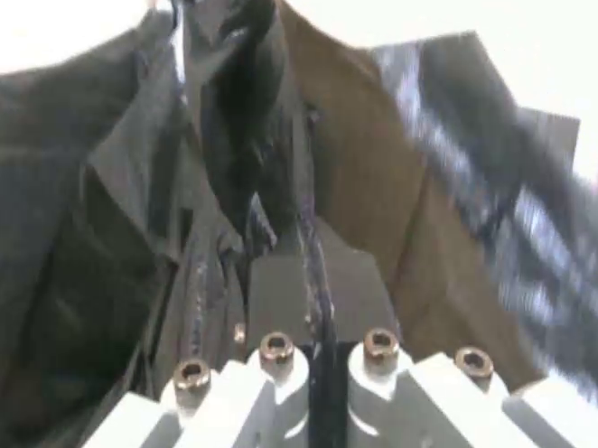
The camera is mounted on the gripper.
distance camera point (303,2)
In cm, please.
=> About 42.1 cm
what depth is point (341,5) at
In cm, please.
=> About 44.4 cm
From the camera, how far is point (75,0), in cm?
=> About 32.4 cm
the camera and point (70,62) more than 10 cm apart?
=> Yes
